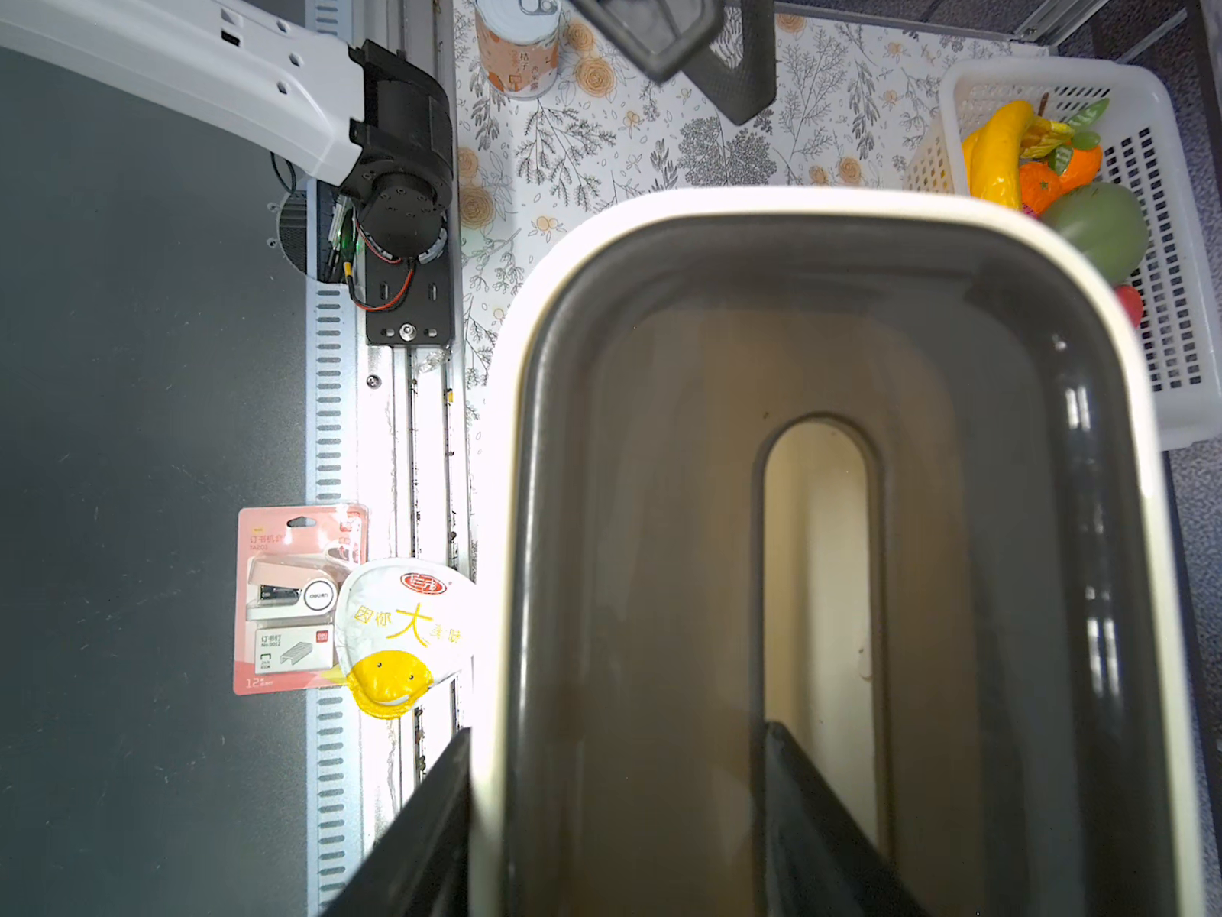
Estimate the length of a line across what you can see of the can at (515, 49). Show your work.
Actual span ≈ 6.9 cm
Opposite edges: (480, 49), (557, 49)
Span in pixels = 557 − 480 = 77 px
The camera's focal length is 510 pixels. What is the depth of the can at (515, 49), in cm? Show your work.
Distance from the camera = focal length × actual span ÷ span in pixels = 510 × 6.9 ÷ 77 = 45.7 cm
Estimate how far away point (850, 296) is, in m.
0.09
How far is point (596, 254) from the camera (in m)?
0.07
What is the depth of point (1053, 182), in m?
0.53
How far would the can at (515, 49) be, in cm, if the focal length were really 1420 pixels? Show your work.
Distance from the camera = focal length × actual span ÷ span in pixels = 1420 × 6.9 ÷ 77 = 127.2 cm
